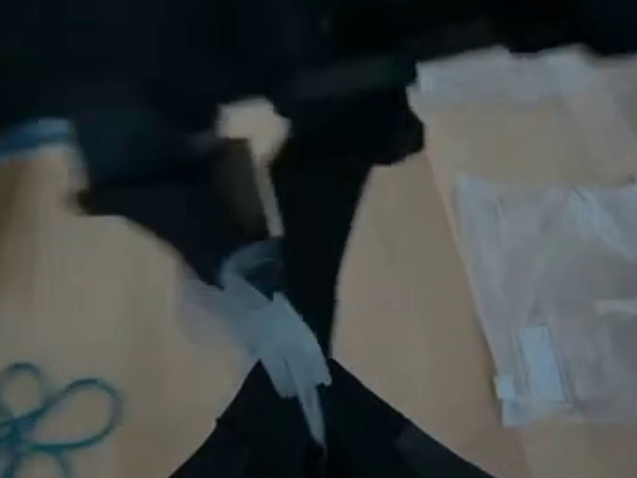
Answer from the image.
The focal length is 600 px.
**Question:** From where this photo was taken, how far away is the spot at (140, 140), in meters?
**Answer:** 0.12m.

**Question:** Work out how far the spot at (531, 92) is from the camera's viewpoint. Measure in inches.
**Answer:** 19in.

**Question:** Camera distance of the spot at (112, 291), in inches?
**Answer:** 13in.

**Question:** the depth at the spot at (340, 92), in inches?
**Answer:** 5in.

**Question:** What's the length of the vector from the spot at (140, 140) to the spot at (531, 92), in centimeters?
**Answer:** 42cm.

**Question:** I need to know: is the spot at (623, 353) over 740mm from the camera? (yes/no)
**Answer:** No.

